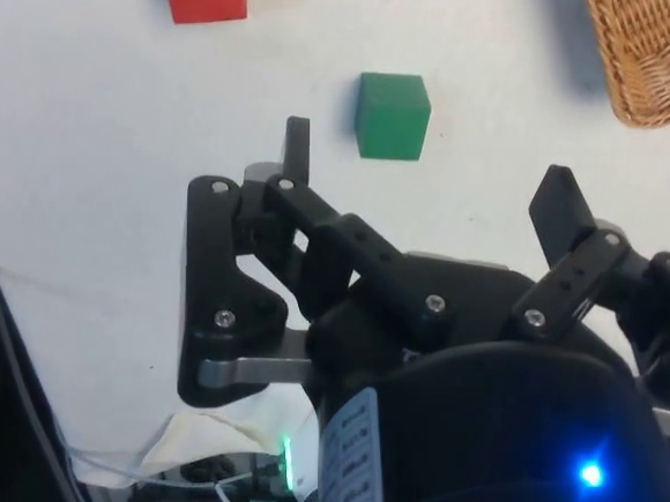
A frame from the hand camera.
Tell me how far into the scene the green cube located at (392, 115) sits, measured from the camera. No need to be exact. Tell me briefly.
Depth: 539 mm.

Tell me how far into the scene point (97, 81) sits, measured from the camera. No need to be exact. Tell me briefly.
Depth: 556 mm.

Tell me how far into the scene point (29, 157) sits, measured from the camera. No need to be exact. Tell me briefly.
Depth: 596 mm.

